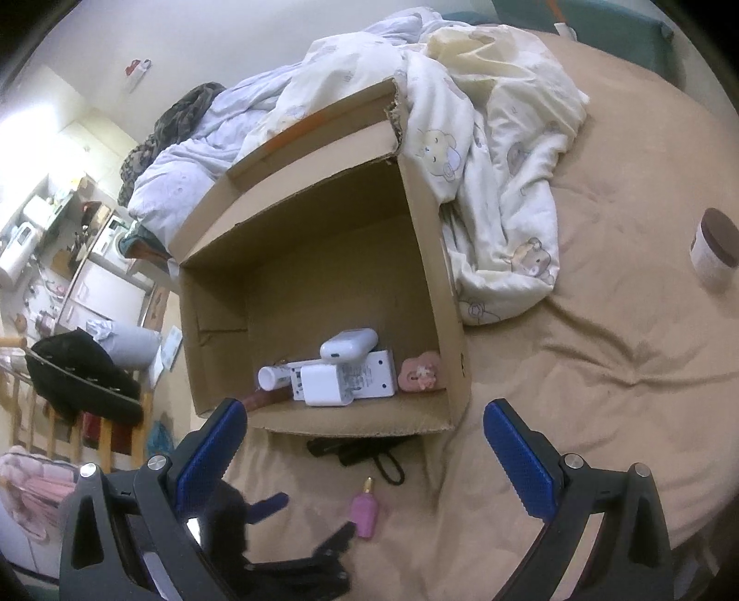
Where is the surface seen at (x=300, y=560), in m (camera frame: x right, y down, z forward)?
(-0.050, 0.180, 0.153)

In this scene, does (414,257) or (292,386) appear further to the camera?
(292,386)

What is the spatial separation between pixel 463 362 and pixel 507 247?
5.07 inches

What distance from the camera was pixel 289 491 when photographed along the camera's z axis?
270 millimetres

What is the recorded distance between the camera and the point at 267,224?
238 mm

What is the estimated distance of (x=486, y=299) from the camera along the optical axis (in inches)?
8.83

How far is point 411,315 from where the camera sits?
10.47 inches

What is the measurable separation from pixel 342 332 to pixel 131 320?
109.45 inches

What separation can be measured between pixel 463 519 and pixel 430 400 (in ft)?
0.368

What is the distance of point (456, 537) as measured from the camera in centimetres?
18.1

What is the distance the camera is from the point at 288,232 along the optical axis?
0.884 ft

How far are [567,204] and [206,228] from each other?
45.2 centimetres

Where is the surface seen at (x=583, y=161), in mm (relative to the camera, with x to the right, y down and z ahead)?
(285, -210, 249)

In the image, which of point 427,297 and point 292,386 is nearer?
point 427,297

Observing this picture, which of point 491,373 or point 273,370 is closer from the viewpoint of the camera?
point 491,373

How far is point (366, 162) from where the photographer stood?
0.172 m

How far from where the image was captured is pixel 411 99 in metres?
0.239
